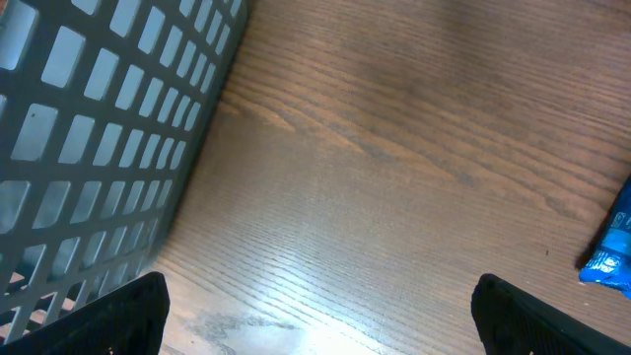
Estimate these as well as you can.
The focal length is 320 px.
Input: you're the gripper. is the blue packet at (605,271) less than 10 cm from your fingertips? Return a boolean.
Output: false
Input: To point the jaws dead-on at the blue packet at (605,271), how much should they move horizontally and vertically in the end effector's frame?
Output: 24.2 cm to the right, 11.5 cm down
